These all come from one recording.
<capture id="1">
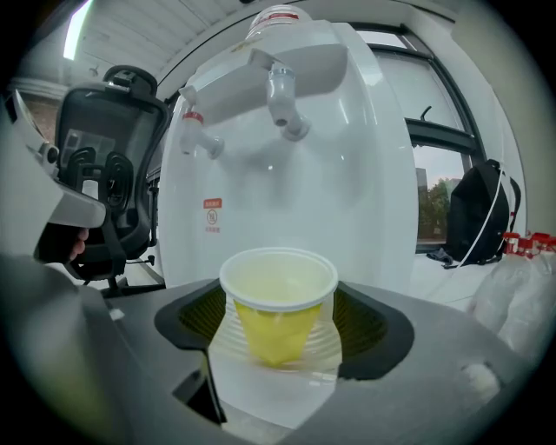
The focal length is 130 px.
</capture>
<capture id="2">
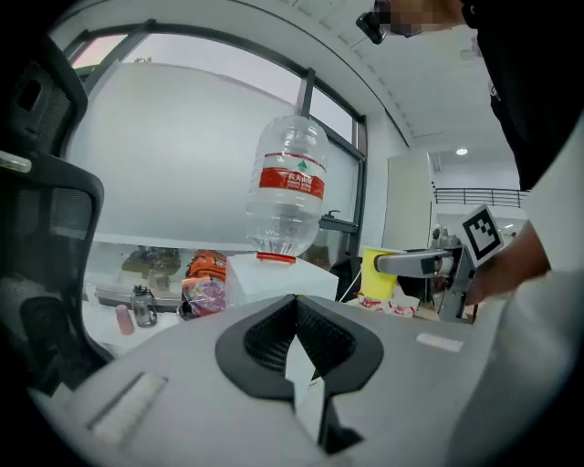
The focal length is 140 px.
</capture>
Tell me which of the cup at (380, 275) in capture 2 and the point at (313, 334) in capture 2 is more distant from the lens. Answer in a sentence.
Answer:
Of the two, the cup at (380, 275) in capture 2 and the point at (313, 334) in capture 2, the farther is the cup at (380, 275) in capture 2.
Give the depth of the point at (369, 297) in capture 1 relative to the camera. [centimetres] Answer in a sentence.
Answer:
The point at (369, 297) in capture 1 is at a depth of 5.0 cm.
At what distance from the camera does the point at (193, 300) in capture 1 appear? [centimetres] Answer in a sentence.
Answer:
The distance from the camera to the point at (193, 300) in capture 1 is 4.9 cm.
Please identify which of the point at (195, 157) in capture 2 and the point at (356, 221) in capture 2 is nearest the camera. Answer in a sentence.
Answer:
Of the point at (195, 157) in capture 2 and the point at (356, 221) in capture 2, the one in front from the camera's view is the point at (195, 157) in capture 2.
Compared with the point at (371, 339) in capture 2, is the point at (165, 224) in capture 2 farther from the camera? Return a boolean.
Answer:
true
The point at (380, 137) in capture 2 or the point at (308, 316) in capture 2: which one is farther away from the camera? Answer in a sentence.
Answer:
Looking at the point at (380, 137) in capture 2 and the point at (308, 316) in capture 2, the one further back is the point at (380, 137) in capture 2.
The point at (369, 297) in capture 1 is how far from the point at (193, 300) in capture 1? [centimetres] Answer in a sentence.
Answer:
A straight line from the point at (193, 300) in capture 1 to the point at (369, 297) in capture 1 would be 8.3 cm long.
